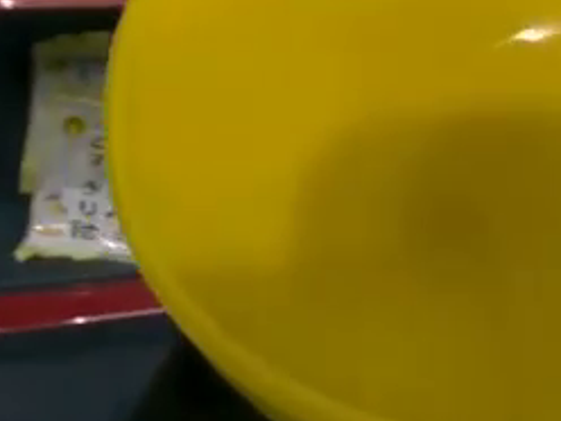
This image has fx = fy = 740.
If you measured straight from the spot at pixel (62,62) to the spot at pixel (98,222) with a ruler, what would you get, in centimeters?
Just about 20.3 centimeters.
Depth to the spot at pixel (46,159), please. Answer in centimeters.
Looks like 76.4 centimeters.
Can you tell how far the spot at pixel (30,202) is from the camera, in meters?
0.766 meters or so.
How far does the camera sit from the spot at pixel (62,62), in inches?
It's 32.8 inches away.
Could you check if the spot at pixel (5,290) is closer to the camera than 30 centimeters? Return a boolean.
False
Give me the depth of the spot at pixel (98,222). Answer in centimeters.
Close to 73.4 centimeters.
